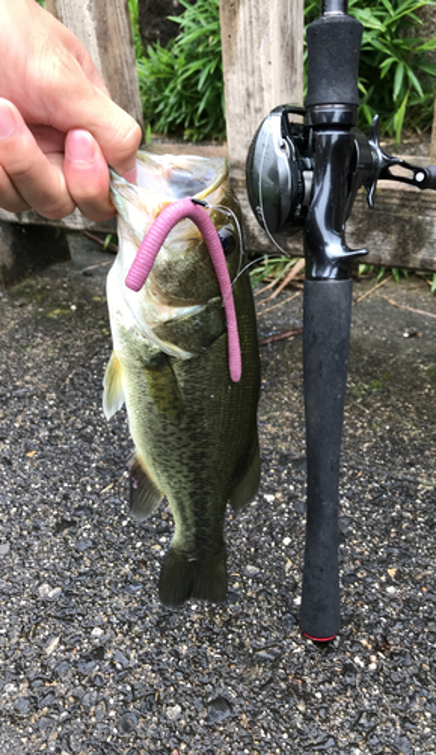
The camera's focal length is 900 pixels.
How far is the fish at pixel column 184, row 369 to the rod grip at pixel column 325, row 449? Tell me briefly.
Answer:
Somewhere around 9.7 cm.
How far is point column 139, row 342 to point column 192, row 390? Tell me briefly.
Answer:
Somewhere around 4.2 cm.
How far is point column 80, row 533 to point column 177, row 441? Tell me briefly.
Answer:
Somewhere around 19.6 cm.
Tell which is farther away: the rod grip at pixel column 325, row 449 or point column 80, row 533. Answer in a sentence.
Answer:
Point column 80, row 533 lies farther out.
Depth reading at the fish? Answer in a sentence.
Answer:
Its depth is about 52.1 cm.
